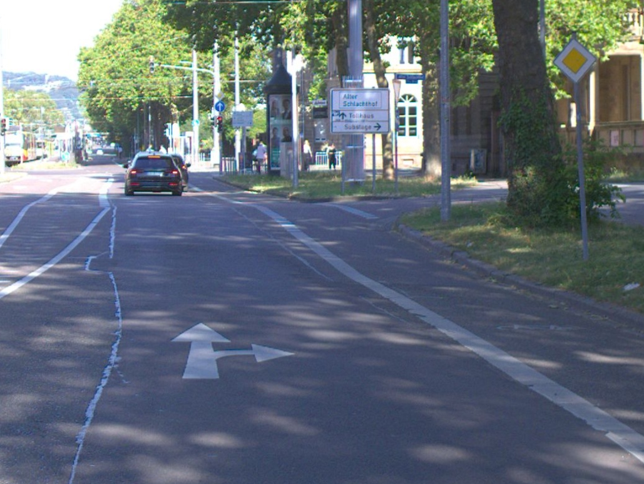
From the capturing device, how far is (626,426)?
12762 mm

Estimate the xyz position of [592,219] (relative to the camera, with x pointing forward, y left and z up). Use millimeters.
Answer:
(34163, -4286, 365)

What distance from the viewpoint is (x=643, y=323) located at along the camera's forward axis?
2056cm

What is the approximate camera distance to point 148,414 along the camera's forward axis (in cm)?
1267

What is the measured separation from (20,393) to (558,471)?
166 inches

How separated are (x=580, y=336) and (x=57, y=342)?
4917mm

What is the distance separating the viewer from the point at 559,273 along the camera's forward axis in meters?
27.0

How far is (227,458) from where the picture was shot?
35.8ft

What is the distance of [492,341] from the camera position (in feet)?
61.0

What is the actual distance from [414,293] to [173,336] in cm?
732

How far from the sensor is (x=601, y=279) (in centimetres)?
2432

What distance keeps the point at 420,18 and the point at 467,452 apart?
217 ft

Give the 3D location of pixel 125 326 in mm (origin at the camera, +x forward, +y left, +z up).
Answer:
(19072, 1752, -750)

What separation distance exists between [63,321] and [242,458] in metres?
8.85

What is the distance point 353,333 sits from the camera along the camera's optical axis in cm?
1887

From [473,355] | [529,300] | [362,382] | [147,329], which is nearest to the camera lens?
[362,382]

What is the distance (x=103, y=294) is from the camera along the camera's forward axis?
2348 centimetres

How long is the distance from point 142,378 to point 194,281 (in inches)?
447

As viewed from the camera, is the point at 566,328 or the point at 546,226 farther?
the point at 546,226

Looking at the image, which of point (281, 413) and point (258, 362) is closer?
point (281, 413)

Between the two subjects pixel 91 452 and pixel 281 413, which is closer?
pixel 91 452

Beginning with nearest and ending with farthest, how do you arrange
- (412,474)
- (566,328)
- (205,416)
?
(412,474) < (205,416) < (566,328)

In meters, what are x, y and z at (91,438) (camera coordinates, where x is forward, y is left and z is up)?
(11.61, 1.25, -1.05)
